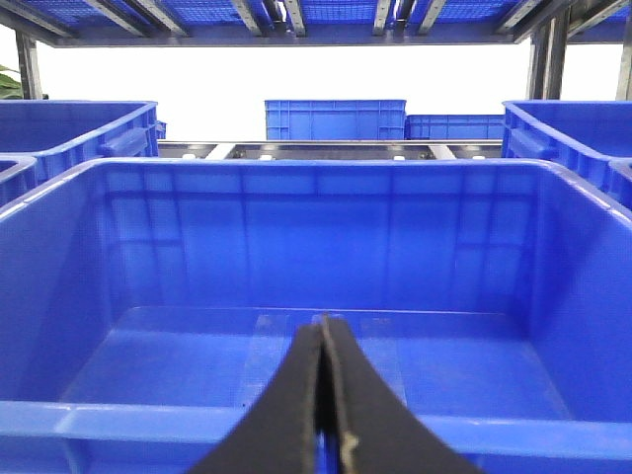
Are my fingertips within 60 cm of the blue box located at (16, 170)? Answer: yes
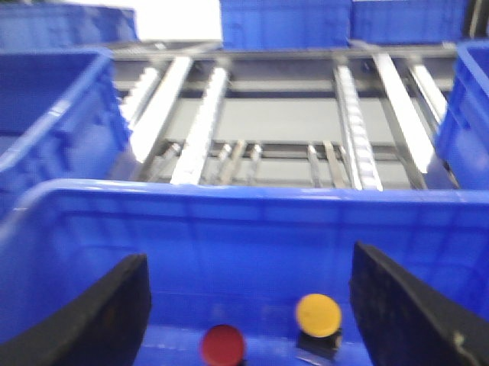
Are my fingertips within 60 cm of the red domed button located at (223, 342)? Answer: yes
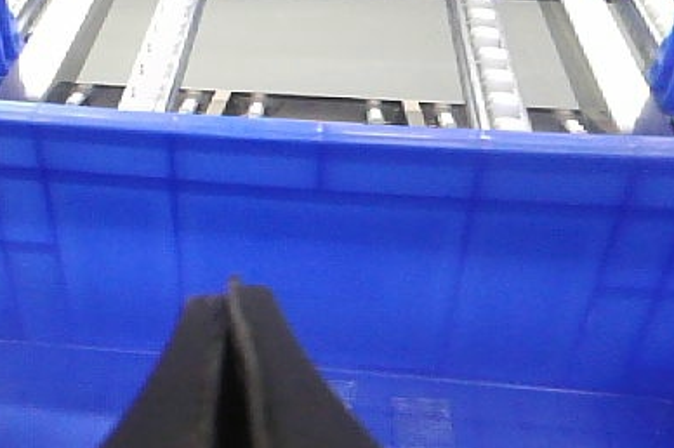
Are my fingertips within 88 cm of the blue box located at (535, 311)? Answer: yes
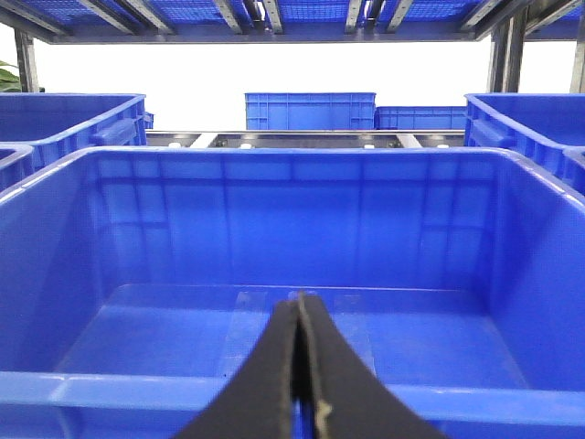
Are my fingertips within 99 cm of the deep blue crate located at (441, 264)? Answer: yes
